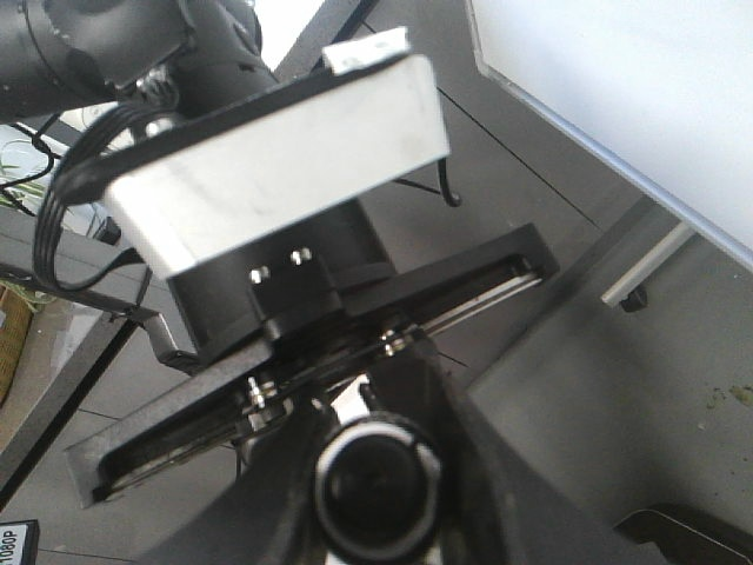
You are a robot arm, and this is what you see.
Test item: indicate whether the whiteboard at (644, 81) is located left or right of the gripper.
Right.
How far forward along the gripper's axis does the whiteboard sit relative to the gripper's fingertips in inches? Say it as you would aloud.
Fourteen inches.
